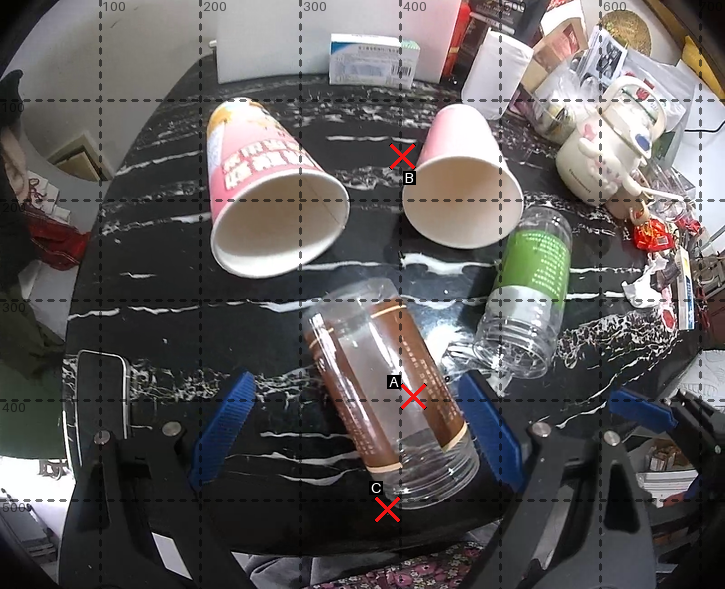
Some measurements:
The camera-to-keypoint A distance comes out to 11.9 centimeters.
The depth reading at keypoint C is 14.6 centimeters.
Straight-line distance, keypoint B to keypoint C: 31.2 centimeters.
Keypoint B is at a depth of 26.3 centimeters.
